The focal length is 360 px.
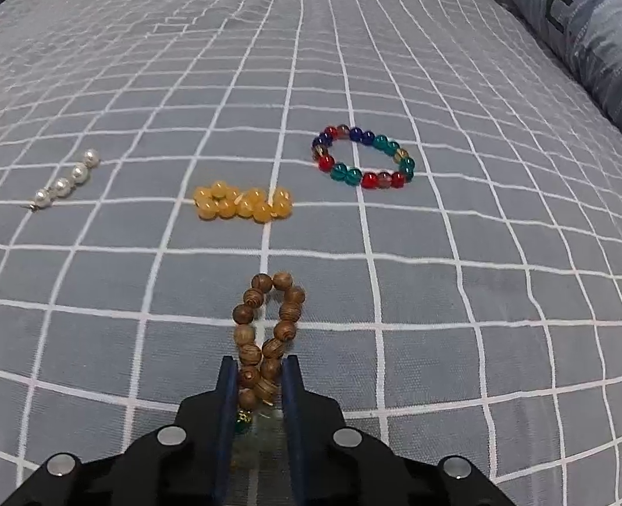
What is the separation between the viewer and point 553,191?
0.243 metres

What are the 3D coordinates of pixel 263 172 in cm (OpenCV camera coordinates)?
(-2.7, -4.8, 20.6)

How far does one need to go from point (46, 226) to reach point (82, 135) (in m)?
0.095

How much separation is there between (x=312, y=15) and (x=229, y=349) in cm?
51.4

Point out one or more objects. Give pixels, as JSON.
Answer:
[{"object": "wooden bead bracelet", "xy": [267, 319]}]

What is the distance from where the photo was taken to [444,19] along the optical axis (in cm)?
55.8

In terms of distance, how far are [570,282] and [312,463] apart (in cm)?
20.5

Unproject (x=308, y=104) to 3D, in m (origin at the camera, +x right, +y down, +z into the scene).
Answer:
(0.001, -0.118, 0.268)

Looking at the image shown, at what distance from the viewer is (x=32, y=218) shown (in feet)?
0.548

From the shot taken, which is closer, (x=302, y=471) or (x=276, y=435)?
(x=302, y=471)

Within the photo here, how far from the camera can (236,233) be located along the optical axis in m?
0.174

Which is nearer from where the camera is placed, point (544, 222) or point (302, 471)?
point (302, 471)

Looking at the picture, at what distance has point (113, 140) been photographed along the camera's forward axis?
0.218 metres

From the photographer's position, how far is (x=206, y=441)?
6.8cm

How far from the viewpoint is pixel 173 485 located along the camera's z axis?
5.5cm

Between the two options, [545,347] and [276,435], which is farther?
[545,347]

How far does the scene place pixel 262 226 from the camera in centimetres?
17.8

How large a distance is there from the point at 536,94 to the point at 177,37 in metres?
0.487
